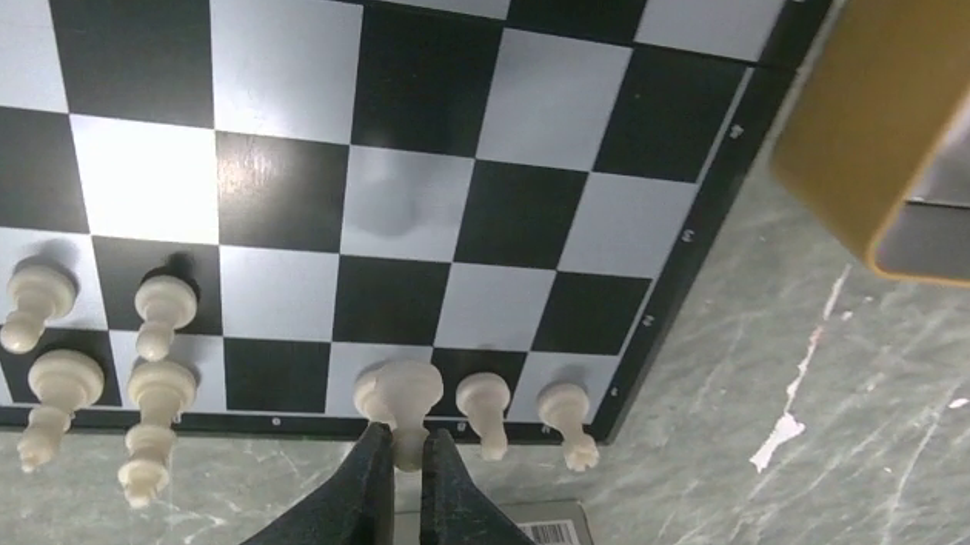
the board located at (x=422, y=167) along-axis distance ahead of gripper ... 0.062 m.
